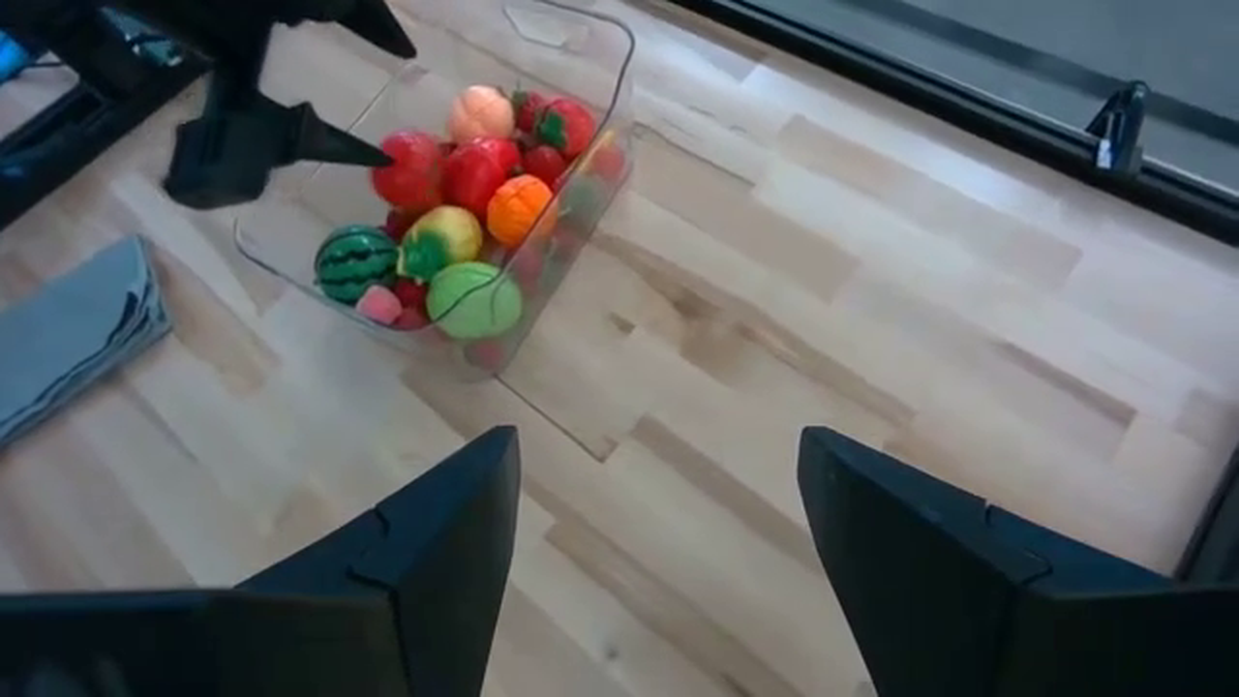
Question: Before the grasp: does the red toy tomato at pixel (407, 181) fit within a 10 cm grip aperture?
Answer: yes

